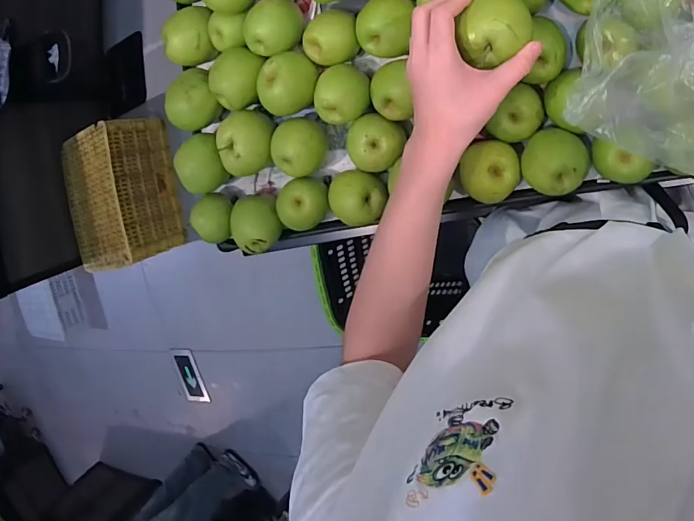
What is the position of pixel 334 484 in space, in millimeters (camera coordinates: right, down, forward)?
(-15, 151, 289)

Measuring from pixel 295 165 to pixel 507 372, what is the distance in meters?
0.38

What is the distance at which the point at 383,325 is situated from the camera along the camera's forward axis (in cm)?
44.3

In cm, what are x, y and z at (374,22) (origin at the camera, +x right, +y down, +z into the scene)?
(2.0, -26.7, 47.1)

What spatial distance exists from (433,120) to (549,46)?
0.17 m

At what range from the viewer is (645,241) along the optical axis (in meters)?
0.35

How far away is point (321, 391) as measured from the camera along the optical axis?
0.42 m

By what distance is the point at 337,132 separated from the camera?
60.9 cm

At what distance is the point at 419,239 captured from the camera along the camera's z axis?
42.5 centimetres

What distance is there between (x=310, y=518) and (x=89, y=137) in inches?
71.69

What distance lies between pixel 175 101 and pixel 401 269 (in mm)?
414

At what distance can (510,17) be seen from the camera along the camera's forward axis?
0.34 meters

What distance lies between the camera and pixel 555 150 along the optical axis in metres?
0.45

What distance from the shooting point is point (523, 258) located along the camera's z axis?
1.328 feet

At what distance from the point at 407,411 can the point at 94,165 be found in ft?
5.89

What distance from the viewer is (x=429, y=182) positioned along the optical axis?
0.40 metres

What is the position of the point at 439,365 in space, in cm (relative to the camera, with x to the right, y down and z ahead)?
(6.7, 7.9, 33.2)

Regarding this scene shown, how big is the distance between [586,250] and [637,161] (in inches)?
5.76
